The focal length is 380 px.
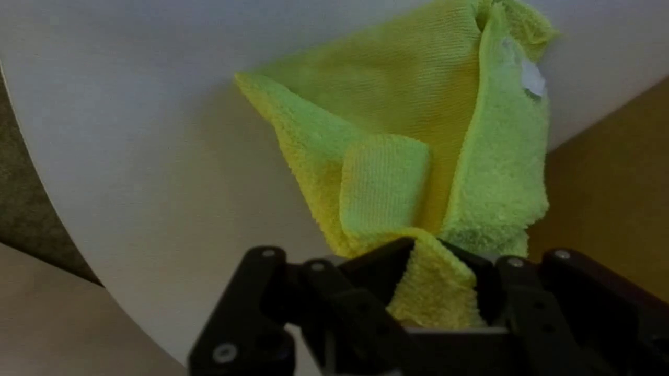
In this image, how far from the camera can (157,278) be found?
42.0cm

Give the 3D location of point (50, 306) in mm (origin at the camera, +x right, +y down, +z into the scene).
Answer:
(-1050, 430, 1410)

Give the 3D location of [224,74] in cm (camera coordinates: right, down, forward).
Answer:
(-7.7, -7.9, 26.3)

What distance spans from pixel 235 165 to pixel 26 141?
0.164 meters

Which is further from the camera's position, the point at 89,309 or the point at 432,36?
the point at 89,309

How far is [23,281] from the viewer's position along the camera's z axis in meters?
1.422

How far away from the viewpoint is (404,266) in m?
0.146

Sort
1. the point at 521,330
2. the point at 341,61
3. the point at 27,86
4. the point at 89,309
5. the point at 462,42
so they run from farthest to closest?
the point at 89,309 > the point at 27,86 > the point at 341,61 > the point at 462,42 > the point at 521,330

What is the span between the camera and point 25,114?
287mm

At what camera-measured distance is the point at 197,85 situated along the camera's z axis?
269 mm

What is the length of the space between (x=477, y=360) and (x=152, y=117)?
277 millimetres

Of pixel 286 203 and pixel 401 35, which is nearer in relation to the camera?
pixel 401 35

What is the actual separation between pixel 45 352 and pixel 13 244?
46.8cm

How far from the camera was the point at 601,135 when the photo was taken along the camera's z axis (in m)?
0.279

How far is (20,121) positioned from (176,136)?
4.58 inches

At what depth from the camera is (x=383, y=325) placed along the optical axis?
0.089m

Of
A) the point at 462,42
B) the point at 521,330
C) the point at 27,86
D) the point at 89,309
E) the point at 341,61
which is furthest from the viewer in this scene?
the point at 89,309

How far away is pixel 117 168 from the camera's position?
0.319 meters

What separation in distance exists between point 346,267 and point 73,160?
292 millimetres

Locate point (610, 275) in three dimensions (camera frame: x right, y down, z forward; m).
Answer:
(0.085, 0.027, 0.119)

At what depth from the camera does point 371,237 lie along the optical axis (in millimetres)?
160

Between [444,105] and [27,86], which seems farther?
[27,86]

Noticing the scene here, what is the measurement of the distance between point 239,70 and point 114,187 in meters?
0.165
